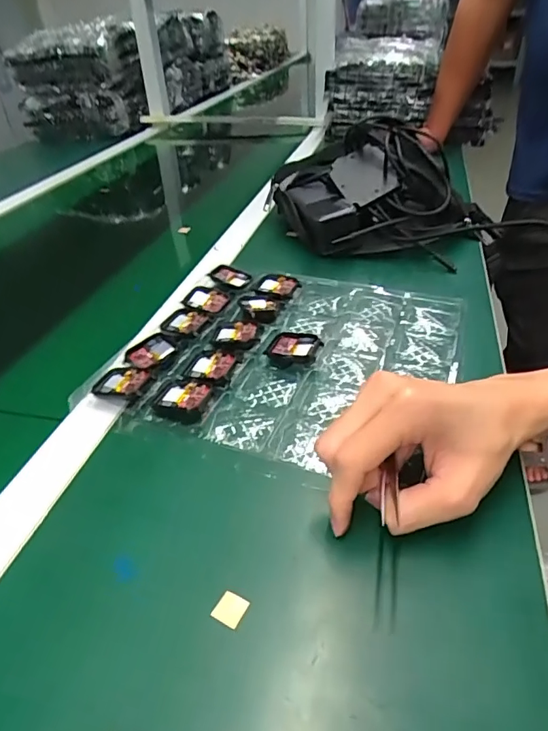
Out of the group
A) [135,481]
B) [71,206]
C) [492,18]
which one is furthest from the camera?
[71,206]

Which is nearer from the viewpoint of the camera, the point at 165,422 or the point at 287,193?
the point at 165,422

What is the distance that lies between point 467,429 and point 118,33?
55.66 inches

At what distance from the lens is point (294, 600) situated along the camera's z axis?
268 millimetres

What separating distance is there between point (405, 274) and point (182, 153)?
1267 mm

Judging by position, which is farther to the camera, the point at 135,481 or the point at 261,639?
the point at 135,481

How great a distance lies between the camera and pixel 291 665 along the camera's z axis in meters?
0.240

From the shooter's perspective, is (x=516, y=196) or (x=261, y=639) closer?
(x=261, y=639)

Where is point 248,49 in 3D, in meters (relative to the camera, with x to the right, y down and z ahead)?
(-0.126, -1.540, 2.394)

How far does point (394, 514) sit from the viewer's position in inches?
11.14

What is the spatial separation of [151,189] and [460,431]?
148.1 centimetres

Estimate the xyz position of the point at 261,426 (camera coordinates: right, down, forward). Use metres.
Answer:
(-0.009, 0.046, 0.371)

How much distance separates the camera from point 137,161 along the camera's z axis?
1451 mm

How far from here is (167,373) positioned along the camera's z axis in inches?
16.65

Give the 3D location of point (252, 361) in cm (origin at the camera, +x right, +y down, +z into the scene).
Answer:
(-1.9, -0.3, 42.9)

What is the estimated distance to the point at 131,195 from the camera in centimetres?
136.7

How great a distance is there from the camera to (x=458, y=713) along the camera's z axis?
224mm

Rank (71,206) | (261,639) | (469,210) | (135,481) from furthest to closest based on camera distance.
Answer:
1. (71,206)
2. (469,210)
3. (135,481)
4. (261,639)

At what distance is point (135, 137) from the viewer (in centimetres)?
134.1

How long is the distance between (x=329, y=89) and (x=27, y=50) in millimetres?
756

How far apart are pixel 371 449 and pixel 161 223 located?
1.384m

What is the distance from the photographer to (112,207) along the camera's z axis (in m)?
1.364

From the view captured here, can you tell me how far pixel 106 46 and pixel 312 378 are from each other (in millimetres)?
1220
